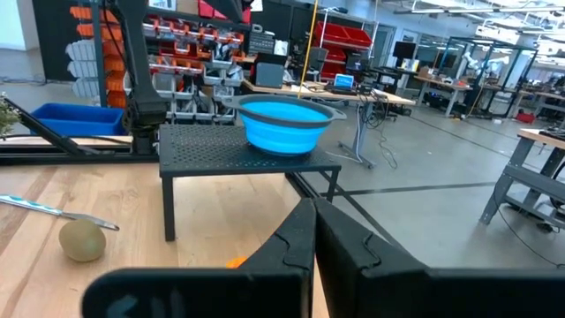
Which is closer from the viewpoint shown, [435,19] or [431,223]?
[431,223]

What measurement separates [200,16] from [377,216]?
6.500ft

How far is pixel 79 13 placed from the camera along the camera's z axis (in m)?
2.127

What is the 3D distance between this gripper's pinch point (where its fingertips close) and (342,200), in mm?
2354

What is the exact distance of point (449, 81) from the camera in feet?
17.175

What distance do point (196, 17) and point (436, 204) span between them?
2512 millimetres

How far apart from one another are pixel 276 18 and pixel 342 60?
1.347 m

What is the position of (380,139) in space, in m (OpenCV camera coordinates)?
(1.404, -0.317, 4.138)

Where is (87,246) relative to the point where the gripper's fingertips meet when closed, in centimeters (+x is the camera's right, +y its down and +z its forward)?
(-28.9, 10.3, 29.3)

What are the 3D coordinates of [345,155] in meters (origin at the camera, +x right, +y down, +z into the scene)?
(0.716, -0.058, 3.285)

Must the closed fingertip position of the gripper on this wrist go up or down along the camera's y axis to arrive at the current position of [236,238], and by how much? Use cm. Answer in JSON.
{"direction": "down", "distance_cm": 12.0}

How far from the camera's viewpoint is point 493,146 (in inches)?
181.76

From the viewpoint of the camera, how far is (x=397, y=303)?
1.66 inches

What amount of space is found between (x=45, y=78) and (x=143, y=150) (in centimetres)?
399.9

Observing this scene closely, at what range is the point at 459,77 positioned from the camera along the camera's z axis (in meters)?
5.335

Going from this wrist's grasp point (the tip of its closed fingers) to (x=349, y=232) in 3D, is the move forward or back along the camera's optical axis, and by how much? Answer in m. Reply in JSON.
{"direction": "back", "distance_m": 0.034}

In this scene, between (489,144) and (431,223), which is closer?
(431,223)

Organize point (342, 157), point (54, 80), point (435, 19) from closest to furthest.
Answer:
point (342, 157), point (54, 80), point (435, 19)

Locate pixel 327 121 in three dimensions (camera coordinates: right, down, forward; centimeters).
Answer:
(7.9, -7.0, 50.6)

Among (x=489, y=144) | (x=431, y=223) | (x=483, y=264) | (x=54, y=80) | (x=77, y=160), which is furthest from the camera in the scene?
(x=489, y=144)

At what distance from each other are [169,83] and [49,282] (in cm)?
202.5

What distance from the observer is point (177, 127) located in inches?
23.13

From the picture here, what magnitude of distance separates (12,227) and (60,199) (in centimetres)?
8.9

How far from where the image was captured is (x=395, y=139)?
424.8 cm

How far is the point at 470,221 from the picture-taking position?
241.0cm

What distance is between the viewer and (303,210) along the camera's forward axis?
0.304 feet

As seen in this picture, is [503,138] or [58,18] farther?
[503,138]
